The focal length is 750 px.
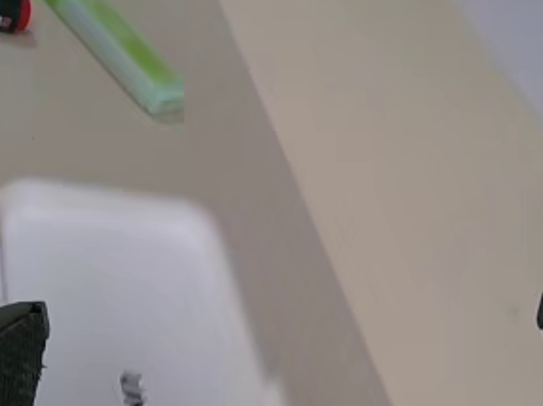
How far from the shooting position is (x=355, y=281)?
1.245ft

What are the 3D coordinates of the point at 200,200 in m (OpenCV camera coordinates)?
(-0.032, -0.001, 0.339)

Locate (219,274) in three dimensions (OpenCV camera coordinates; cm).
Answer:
(-2.2, 3.0, 31.2)

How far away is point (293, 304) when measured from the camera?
33.3 centimetres

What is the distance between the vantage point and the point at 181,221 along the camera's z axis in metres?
0.320

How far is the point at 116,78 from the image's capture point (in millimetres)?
374

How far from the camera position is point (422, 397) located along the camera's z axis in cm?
34.2

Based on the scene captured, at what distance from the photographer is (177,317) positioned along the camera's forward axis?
0.908ft

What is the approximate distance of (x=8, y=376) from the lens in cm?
8.5

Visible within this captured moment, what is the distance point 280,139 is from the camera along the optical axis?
43.2cm

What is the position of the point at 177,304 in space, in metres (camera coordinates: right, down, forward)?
(-0.036, 0.039, 0.282)

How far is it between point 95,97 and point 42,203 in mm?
92

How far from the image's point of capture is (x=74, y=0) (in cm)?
37.5
